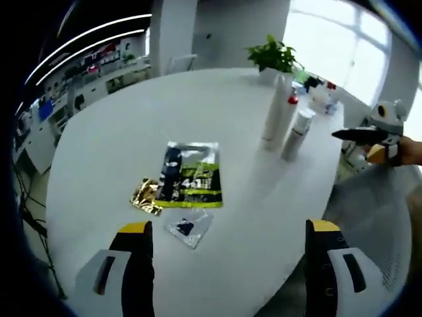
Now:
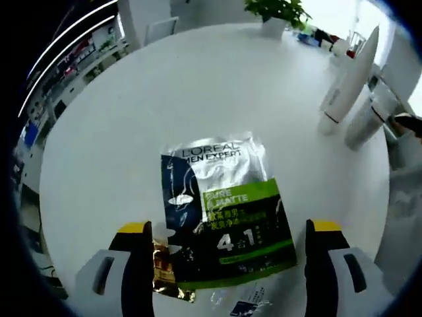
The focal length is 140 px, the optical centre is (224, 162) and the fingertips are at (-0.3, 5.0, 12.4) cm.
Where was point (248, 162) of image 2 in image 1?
[209, 154]
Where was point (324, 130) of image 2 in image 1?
[262, 146]
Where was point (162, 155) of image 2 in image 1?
[168, 146]
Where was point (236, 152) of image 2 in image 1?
[204, 149]
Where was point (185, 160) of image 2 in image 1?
[179, 149]
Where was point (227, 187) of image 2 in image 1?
[195, 162]
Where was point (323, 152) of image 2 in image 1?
[257, 157]
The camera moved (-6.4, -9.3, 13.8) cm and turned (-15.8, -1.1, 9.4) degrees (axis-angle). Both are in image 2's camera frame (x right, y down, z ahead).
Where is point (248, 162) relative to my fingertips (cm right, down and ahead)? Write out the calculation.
Match in image 1: (209, 154)
Lens distortion: small
With the camera's turn undone = (209, 154) rotated by (15.8, 1.1, -9.4) degrees = (207, 116)
Shift in y = 116 - 162 = -46 px
Pixels from centre = 116 - 162 = -46 px
Depth = (focal length · move down - pixels from centre · move ahead) / shift = (140 · (-9.3) - (-46) · 13.8) / (-46) = (-1302 - (-634.8)) / (-46) = -667.2 / (-46) = 14.5 cm
Right of the camera = (x - centre x) · depth / focal length = (248 - 224) · 14.5 / 140 = 2.5 cm
Down from the camera = (y - centre y) · depth / focal length = (162 - 162) · 14.5 / 140 = 0.0 cm
From the fingertips = (right, down, depth) - fingertips = (2.5, 0.0, 14.5) - (-0.3, 5.0, 12.4) = (2.8, -5.0, 2.1) cm
If I closed now, would that point be between the fingertips? no
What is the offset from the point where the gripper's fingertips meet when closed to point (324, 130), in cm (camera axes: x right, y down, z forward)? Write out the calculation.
Match in image 1: (262, 146)
Lens distortion: too large to triangulate
Depth ≈ 16.7 cm
Right of the camera ≈ 14.9 cm
Down from the camera ≈ -4.8 cm
From the fingertips = (right, down, depth) - fingertips = (14.9, -4.8, 16.7) - (-0.3, 5.0, 12.4) = (15.2, -9.8, 4.3) cm
If I closed now, would that point be between the fingertips? no
